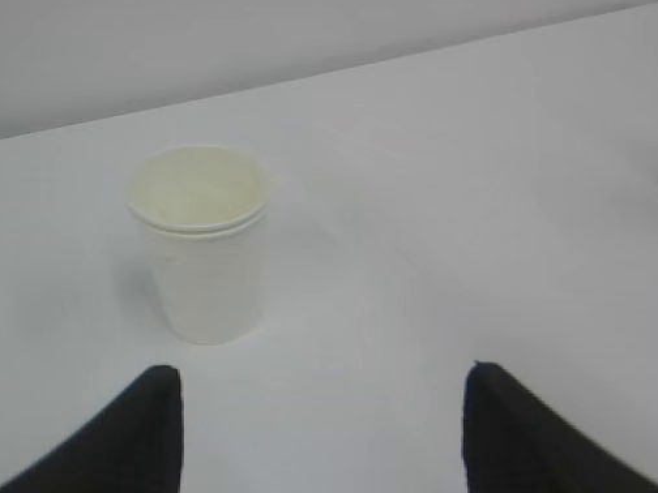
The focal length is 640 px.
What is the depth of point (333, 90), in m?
0.561
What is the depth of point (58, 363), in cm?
32.2
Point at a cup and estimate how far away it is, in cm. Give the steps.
Location: (197, 198)
Edge pixels: (197, 146), (197, 343)
Size in pixels = 343 - 146 = 197 px
Actual size ≈ 10.0 cm
Distance from the camera = focal length · actual size / size in pixels = 640 · 10.0 / 197 = 32.5 cm
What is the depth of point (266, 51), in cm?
57.5
